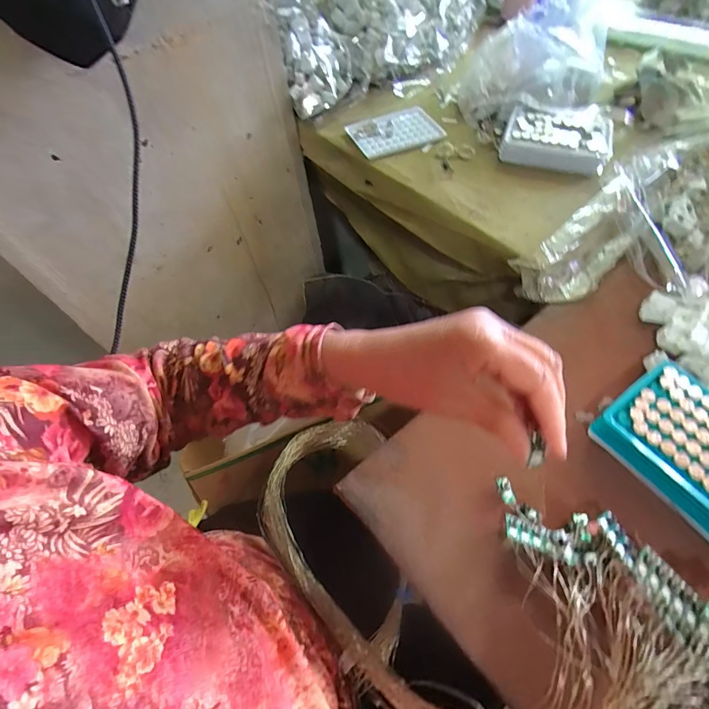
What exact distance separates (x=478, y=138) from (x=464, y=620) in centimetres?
60.1

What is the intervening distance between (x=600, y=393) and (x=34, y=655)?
0.45m

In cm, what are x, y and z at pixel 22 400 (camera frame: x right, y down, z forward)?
(-17.5, 2.4, 20.0)

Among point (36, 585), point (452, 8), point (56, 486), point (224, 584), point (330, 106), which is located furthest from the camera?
point (452, 8)

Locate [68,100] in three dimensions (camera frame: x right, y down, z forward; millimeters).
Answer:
(-291, -258, 385)

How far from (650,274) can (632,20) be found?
90.0 centimetres

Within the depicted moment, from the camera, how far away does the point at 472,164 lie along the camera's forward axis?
1.779ft

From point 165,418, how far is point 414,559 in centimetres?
22.8

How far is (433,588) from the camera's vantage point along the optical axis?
29.1cm

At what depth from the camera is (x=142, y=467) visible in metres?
0.28

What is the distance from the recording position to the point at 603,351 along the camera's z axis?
0.41 meters

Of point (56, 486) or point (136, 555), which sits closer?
point (56, 486)

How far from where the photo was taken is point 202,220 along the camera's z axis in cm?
62.4

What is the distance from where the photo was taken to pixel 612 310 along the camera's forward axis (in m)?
0.43

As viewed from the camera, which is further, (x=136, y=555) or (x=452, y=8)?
(x=452, y=8)

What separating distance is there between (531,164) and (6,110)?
612 mm

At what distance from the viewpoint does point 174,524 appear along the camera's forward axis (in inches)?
9.84

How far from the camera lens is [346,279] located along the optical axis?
34.92 inches

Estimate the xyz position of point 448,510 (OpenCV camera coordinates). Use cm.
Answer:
(8.1, 13.4, 32.6)

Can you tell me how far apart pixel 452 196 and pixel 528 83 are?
0.24 m

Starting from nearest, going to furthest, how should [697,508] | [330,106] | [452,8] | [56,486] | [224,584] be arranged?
[56,486] < [224,584] < [697,508] < [330,106] < [452,8]

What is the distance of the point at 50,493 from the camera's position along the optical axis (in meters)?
0.19

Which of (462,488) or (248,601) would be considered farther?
(462,488)
